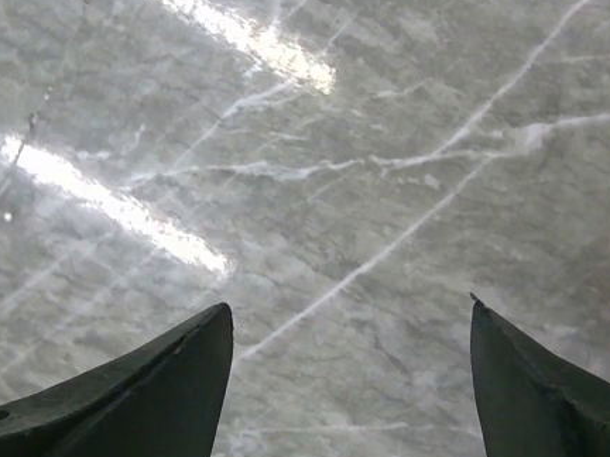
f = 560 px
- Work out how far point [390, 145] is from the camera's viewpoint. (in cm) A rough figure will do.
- 28 centimetres
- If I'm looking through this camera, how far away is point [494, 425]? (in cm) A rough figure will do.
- 12 centimetres
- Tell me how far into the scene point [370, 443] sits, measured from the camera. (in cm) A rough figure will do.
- 30 centimetres
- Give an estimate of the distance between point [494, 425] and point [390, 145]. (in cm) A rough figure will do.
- 19 centimetres
